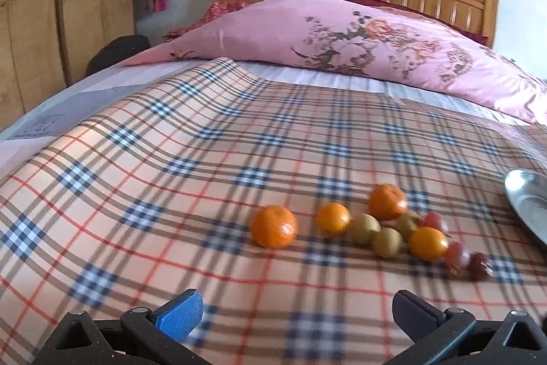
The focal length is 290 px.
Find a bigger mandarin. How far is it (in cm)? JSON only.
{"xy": [275, 225], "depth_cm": 26.2}
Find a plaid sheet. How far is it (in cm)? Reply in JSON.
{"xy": [137, 207], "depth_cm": 28.8}
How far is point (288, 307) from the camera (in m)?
0.215
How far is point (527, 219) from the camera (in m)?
0.326
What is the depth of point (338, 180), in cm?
35.6
